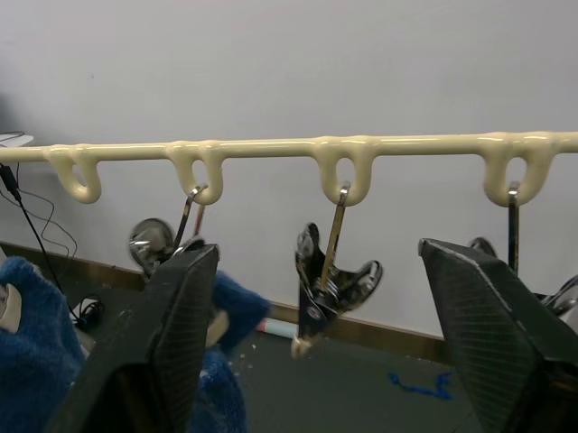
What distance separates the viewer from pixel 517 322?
64mm

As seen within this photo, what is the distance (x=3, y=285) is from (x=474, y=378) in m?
0.204

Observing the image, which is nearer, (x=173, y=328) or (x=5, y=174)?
(x=173, y=328)

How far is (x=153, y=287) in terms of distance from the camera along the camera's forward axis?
0.075m

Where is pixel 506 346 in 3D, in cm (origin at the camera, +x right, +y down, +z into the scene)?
(4.1, 2.5, 6.6)

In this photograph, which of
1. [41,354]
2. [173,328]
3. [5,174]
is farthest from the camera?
[5,174]

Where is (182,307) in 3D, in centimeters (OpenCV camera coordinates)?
(-2.2, 1.9, 7.3)

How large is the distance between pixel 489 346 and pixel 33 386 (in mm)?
197

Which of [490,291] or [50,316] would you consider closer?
[490,291]

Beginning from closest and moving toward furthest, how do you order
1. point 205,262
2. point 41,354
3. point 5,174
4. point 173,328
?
point 173,328 < point 205,262 < point 41,354 < point 5,174

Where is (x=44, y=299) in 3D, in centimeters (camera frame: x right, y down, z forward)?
(-13.0, 4.5, 18.4)

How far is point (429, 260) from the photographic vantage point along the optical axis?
105 millimetres

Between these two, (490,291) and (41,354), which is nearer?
(490,291)

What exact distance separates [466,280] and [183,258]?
69mm

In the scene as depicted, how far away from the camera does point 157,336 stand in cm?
6.3

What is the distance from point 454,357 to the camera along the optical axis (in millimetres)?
88

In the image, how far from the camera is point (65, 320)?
7.65 inches

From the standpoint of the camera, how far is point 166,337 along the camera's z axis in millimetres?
65

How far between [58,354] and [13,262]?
0.053 meters

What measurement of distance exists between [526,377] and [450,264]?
0.032m

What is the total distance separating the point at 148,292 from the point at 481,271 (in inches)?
2.82

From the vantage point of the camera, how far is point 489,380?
0.072 metres

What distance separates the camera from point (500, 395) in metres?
0.069
